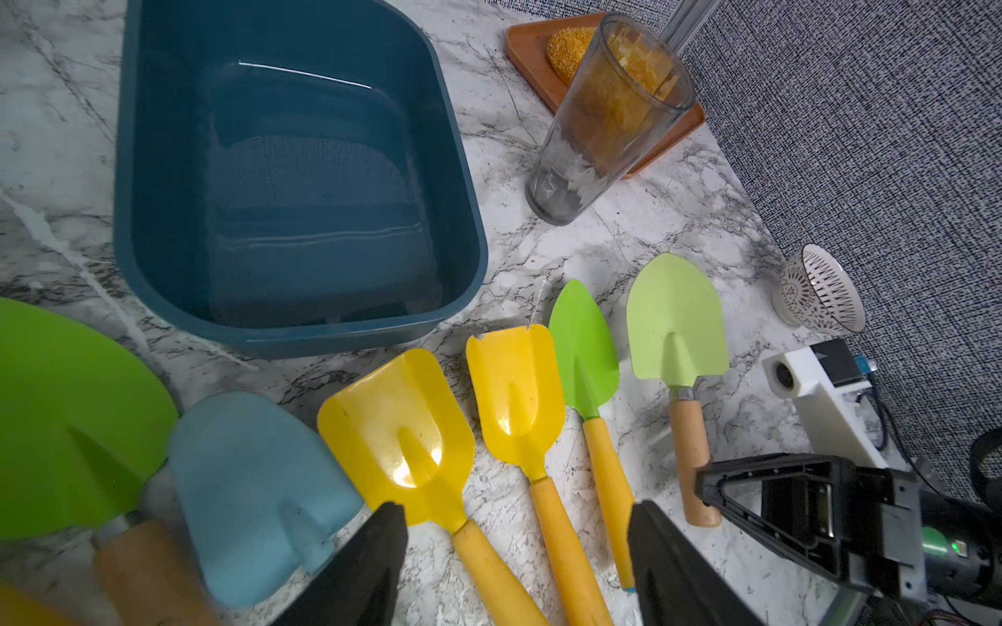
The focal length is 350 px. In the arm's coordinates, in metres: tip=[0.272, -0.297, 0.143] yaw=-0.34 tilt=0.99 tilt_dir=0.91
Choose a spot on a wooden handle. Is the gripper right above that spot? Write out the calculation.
Wooden handle: pixel (151, 585)
Where the gripper would land: (416, 507)
Offset right in the picture ≈ -0.103 m
Offset up in the picture ≈ -0.025 m
Picture right, in the arm's axes = (cos(yaw), sin(yaw)) = (cos(-0.34), sin(-0.34)) = (0.943, -0.333)
Picture up, in the arm's axes = (-sin(yaw), cos(yaw)) = (0.333, 0.943)
Move = offset right × picture right + offset up × picture up = -0.103 × (0.943, -0.333) + (-0.025) × (0.333, 0.943) = (-0.105, 0.011) m
Goal = tip + move = (0.272, -0.297) + (-0.105, 0.011) = (0.167, -0.286) m
Length of the move = √((-0.105)² + 0.011²) = 0.106 m
Lined up (within 0.02 m)? 0.106 ≥ 0.02, so no
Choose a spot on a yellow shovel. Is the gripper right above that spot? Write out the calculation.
Yellow shovel: pixel (394, 429)
Where the gripper would land: (416, 507)
Offset right in the picture ≈ -0.018 m
Offset up in the picture ≈ 0.037 m
Picture right, in the arm's axes = (cos(yaw), sin(yaw)) = (cos(-0.34), sin(-0.34)) = (0.943, -0.333)
Picture up, in the arm's axes = (-sin(yaw), cos(yaw)) = (0.333, 0.943)
Move = offset right × picture right + offset up × picture up = -0.018 × (0.943, -0.333) + 0.037 × (0.333, 0.943) = (-0.005, 0.041) m
Goal = tip + move = (0.272, -0.297) + (-0.005, 0.041) = (0.267, -0.256) m
Length of the move = √((-0.005)² + 0.041²) = 0.041 m
Lined up (within 0.02 m)? 0.041 ≥ 0.02, so no
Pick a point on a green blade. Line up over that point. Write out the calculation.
Green blade: pixel (579, 329)
Where the gripper would land: (416, 507)
Offset right in the picture ≈ 0.119 m
Offset up in the picture ≈ 0.123 m
Picture right, in the arm's axes = (cos(yaw), sin(yaw)) = (cos(-0.34), sin(-0.34)) = (0.943, -0.333)
Picture up, in the arm's axes = (-sin(yaw), cos(yaw)) = (0.333, 0.943)
Move = offset right × picture right + offset up × picture up = 0.119 × (0.943, -0.333) + 0.123 × (0.333, 0.943) = (0.153, 0.076) m
Goal = tip + move = (0.272, -0.297) + (0.153, 0.076) = (0.425, -0.221) m
Length of the move = √(0.153² + 0.076²) = 0.171 m
Lined up before moving (within 0.02 m)? 0.171 ≥ 0.02, so no
